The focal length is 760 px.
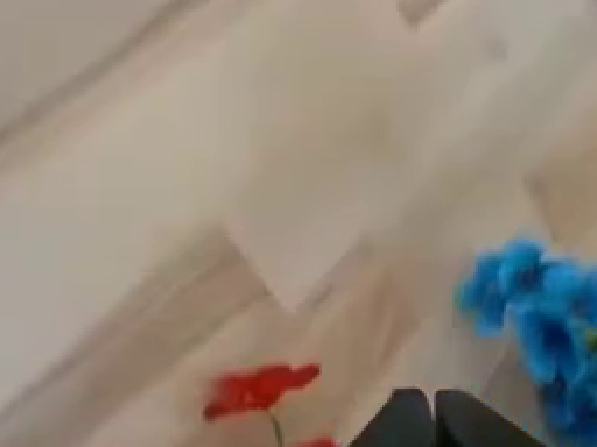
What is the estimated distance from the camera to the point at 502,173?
0.337 meters

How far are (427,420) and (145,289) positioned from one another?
6.01 inches

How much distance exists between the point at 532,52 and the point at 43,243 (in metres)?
0.251

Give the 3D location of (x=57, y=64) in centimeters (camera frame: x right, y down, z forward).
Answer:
(-6.8, -4.5, 22.7)

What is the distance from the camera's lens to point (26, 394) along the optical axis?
0.676 feet

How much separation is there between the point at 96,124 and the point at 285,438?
11.6cm

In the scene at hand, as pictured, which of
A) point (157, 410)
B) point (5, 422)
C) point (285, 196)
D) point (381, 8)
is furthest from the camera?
point (381, 8)

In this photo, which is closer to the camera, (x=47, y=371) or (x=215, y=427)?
(x=47, y=371)

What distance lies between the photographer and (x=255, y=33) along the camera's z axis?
0.270m

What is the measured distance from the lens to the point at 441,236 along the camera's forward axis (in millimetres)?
308

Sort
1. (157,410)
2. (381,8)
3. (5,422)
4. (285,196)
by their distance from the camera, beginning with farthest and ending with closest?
(381,8), (285,196), (157,410), (5,422)

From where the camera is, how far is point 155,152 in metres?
0.240

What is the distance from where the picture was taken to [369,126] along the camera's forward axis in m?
0.294

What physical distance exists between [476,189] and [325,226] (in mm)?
87

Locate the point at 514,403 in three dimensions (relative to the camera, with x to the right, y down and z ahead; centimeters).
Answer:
(9.4, 7.9, 31.8)

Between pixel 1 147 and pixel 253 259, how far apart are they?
83 millimetres

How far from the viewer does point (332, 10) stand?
11.50 inches

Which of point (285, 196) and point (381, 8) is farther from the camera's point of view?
point (381, 8)

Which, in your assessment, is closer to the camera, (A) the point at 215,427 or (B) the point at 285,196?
(A) the point at 215,427

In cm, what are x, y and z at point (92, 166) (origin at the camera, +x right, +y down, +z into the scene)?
(-5.9, -1.6, 22.8)

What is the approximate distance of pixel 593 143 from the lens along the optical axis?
38.4 cm

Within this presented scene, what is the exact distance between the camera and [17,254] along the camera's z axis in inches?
8.32

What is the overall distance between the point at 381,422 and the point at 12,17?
17.8cm
